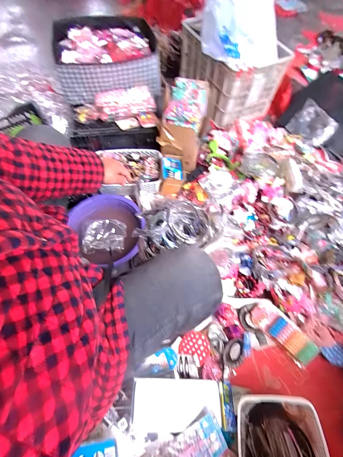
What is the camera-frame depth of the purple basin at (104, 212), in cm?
81.3
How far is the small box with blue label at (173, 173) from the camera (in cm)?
95.6
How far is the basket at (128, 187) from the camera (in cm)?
97.2
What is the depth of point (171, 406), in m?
0.556
